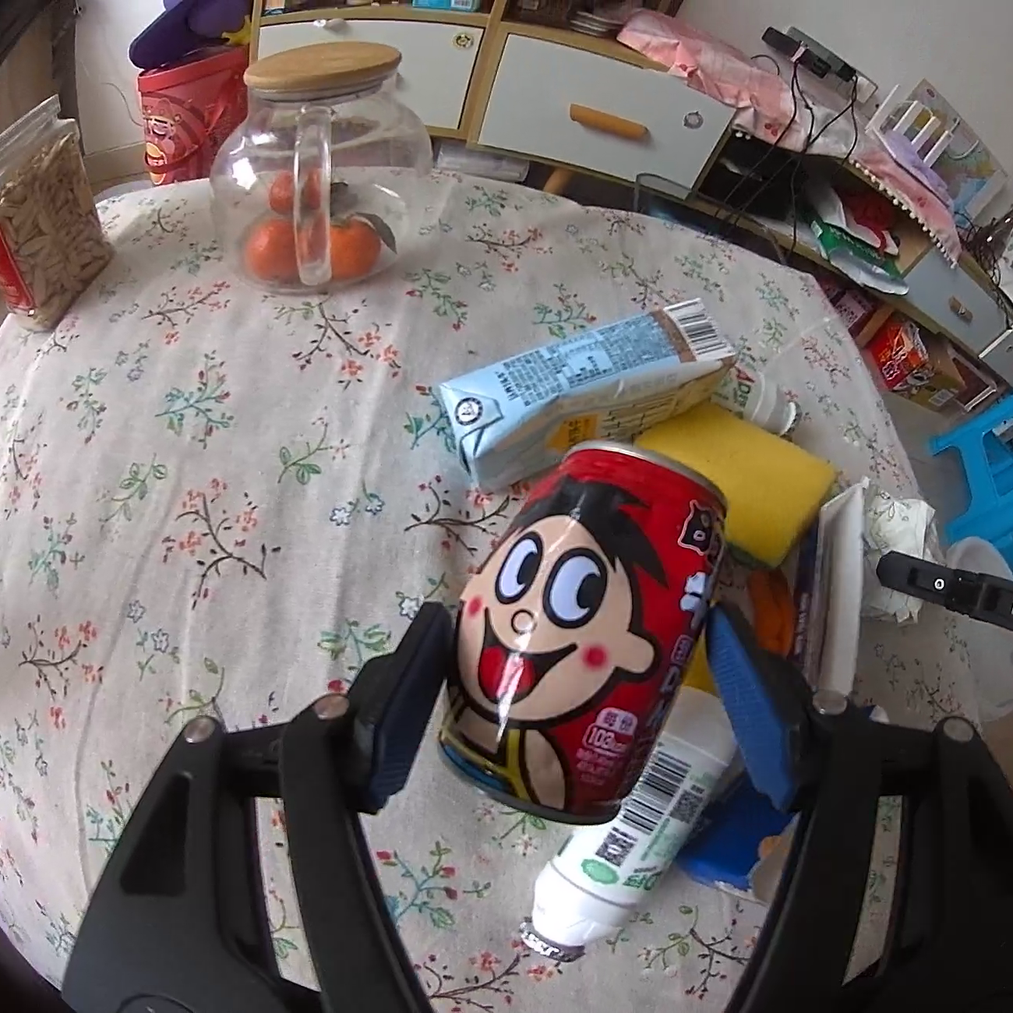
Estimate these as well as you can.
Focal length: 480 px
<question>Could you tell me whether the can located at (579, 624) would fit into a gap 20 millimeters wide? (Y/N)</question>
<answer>N.</answer>
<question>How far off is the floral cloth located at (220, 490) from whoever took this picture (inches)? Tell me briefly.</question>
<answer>The distance between the lens and the floral cloth located at (220, 490) is 6.4 inches.</answer>
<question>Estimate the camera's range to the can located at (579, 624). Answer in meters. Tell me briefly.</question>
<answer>The distance between the lens and the can located at (579, 624) is 0.092 meters.</answer>
